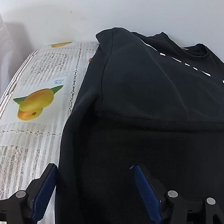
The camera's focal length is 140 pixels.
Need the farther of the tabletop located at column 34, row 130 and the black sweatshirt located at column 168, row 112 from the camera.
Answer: Seen from the camera, of the tabletop located at column 34, row 130 and the black sweatshirt located at column 168, row 112 the further one is the black sweatshirt.
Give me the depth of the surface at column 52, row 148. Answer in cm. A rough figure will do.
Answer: Measured from the camera, the surface at column 52, row 148 is 15 centimetres away.
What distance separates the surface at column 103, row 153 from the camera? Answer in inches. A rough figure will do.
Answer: The camera is separated from the surface at column 103, row 153 by 6 inches.
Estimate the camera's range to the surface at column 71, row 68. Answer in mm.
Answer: Looking through the camera, the surface at column 71, row 68 is about 272 millimetres away.
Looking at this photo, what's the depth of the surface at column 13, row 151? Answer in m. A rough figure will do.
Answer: In this image, the depth of the surface at column 13, row 151 is roughly 0.14 metres.
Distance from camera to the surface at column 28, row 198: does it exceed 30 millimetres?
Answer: yes
